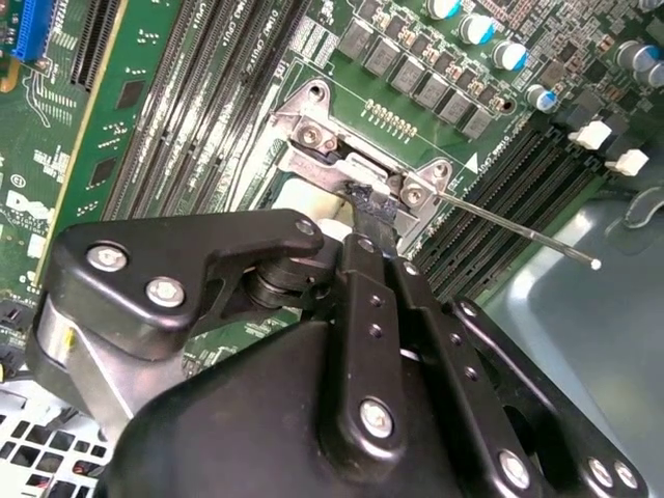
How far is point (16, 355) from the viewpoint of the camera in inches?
7.97

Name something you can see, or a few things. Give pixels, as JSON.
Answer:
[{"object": "thin locking lever", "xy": [519, 232]}]

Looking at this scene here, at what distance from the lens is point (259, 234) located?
9.9cm

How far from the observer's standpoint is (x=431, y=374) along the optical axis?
87mm

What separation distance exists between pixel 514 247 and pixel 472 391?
0.115 meters

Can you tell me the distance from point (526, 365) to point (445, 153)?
8.4cm

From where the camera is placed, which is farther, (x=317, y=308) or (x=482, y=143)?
(x=482, y=143)

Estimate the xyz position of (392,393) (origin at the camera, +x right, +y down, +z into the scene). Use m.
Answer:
(0.010, 0.024, 0.068)

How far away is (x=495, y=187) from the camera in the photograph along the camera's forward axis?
161 millimetres

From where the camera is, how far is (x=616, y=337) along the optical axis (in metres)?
0.141

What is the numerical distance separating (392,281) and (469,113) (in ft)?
0.231

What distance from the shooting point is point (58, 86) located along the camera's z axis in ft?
0.458

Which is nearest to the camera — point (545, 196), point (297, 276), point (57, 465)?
point (297, 276)

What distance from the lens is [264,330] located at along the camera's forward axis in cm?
20.3

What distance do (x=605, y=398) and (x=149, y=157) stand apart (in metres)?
0.179

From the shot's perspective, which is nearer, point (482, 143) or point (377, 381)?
point (377, 381)

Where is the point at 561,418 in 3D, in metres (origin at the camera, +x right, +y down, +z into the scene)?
(0.051, 0.038, 0.090)

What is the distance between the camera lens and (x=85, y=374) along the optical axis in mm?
67
